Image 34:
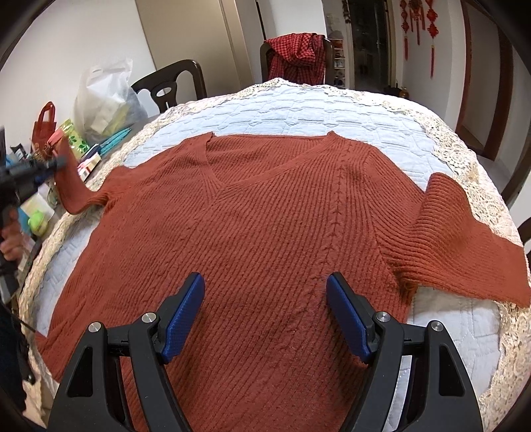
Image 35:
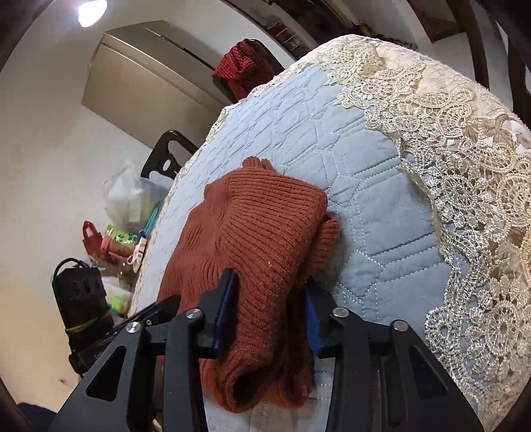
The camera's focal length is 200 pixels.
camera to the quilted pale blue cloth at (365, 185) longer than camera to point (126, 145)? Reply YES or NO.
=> NO
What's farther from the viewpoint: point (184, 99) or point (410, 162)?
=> Of point (184, 99) and point (410, 162), the more remote from the camera is point (184, 99).
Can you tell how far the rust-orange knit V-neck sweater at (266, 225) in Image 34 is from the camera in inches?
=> The estimated depth of the rust-orange knit V-neck sweater at (266, 225) in Image 34 from the camera is 6.5 inches.
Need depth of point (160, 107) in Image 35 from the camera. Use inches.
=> Point (160, 107) in Image 35 sits 40.1 inches from the camera.
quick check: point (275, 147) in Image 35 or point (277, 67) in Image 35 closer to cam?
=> Of point (275, 147) in Image 35 and point (277, 67) in Image 35, the camera is closer to point (275, 147) in Image 35.
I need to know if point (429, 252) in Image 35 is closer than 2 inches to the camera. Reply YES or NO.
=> NO
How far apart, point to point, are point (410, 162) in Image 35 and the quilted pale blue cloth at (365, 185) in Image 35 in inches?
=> The distance from point (410, 162) in Image 35 to the quilted pale blue cloth at (365, 185) in Image 35 is 1.4 inches.
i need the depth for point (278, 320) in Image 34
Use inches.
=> Point (278, 320) in Image 34 has a depth from the camera of 4.6 inches.
